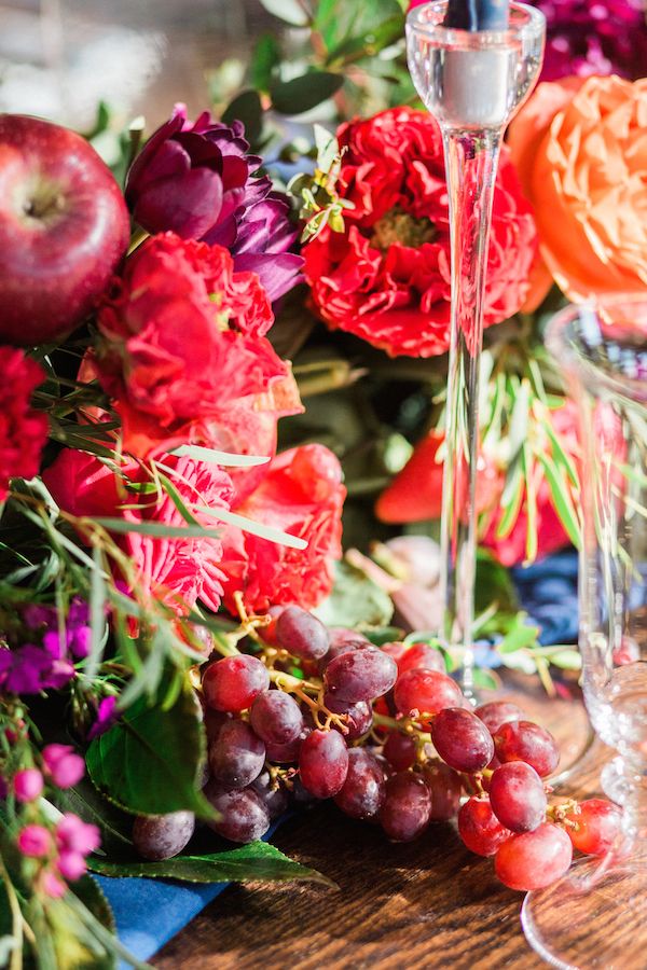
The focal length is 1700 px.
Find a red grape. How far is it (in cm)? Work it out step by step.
Location: (534, 858)
Edges: (497, 875), (569, 841)
Size in pixels = √((569 - 497)² + (875 - 841)²) = 80 px
Actual size ≈ 2.4 cm
Distance = focal length × actual size / size in pixels = 1700 × 2.4 / 80 = 51.0 cm
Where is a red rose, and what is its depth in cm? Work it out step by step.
Location: (409, 239)
Edges: (400, 108), (417, 356)
Size in pixels = √((417 - 400)² + (356 - 108)²) = 249 px
Actual size ≈ 8.8 cm
Distance = focal length × actual size / size in pixels = 1700 × 8.8 / 249 = 60.1 cm
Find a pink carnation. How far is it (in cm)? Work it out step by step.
Location: (153, 553)
Edges: (63, 452), (222, 574)
Size in pixels = √((222 - 63)² + (574 - 452)²) = 200 px
Actual size ≈ 6.0 cm
Distance = focal length × actual size / size in pixels = 1700 × 6.0 / 200 = 51.0 cm
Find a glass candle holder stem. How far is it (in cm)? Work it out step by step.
Location: (463, 376)
Edges: (467, 695), (471, 130)
Size in pixels = √((471 - 467)² + (695 - 130)²) = 565 px
Actual size ≈ 18.7 cm
Distance = focal length × actual size / size in pixels = 1700 × 18.7 / 565 = 56.3 cm
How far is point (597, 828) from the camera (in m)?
0.518
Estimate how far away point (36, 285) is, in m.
0.455
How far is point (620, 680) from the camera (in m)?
0.527
